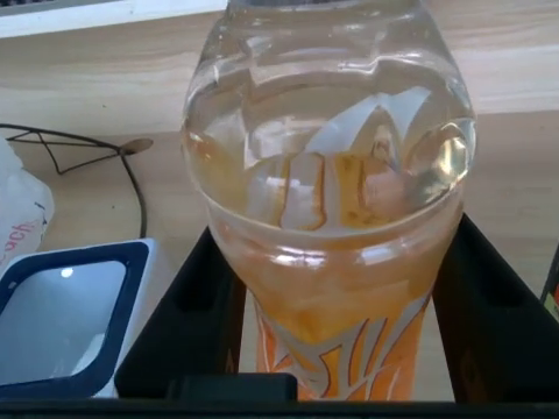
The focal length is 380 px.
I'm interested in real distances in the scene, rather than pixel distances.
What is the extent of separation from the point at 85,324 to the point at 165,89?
34.7 centimetres

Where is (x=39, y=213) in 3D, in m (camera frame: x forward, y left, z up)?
(0.368, 0.219, -0.004)

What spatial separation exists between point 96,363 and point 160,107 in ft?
1.239

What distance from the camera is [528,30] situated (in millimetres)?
380

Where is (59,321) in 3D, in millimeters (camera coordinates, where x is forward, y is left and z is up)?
(195, 106, -55)

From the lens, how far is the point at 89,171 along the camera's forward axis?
489 mm

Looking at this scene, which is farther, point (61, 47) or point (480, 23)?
point (61, 47)

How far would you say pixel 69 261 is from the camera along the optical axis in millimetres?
229

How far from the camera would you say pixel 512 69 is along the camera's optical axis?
0.401m

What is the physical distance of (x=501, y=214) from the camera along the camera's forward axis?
11.75 inches

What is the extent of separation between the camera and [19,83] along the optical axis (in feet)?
1.679

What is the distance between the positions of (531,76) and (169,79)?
1.350ft

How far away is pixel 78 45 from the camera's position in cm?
46.3

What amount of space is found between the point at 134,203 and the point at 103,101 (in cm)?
17.1

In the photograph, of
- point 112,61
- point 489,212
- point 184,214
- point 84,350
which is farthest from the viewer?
point 112,61

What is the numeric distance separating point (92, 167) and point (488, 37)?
48.3cm

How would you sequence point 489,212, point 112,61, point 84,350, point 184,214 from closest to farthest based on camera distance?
point 84,350, point 489,212, point 184,214, point 112,61

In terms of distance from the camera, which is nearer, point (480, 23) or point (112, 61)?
point (480, 23)

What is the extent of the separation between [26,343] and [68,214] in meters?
0.255

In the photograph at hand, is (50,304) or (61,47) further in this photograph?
(61,47)

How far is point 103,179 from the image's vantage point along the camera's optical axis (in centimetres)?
46.9

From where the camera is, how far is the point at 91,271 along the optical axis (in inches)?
8.62

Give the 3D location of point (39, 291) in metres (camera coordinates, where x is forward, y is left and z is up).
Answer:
(0.216, 0.128, -0.044)
